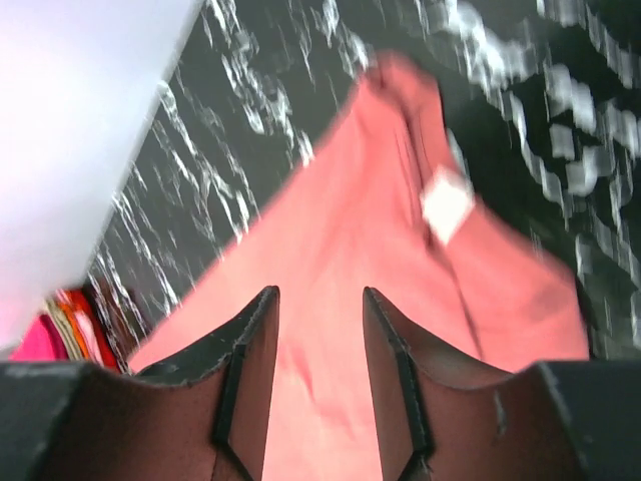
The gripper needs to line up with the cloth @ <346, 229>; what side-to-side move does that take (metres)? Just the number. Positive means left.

-0.020

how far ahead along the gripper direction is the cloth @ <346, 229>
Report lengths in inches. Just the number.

5.3

